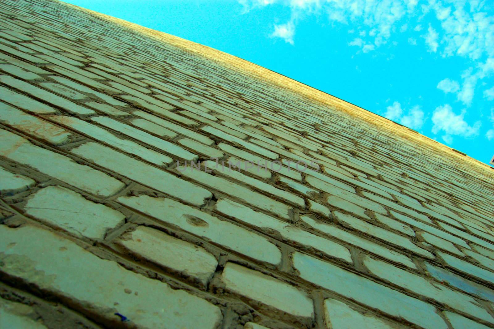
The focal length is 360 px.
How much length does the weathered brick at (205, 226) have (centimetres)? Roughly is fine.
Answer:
around 23cm
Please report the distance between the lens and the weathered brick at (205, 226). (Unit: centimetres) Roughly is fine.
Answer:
around 48cm
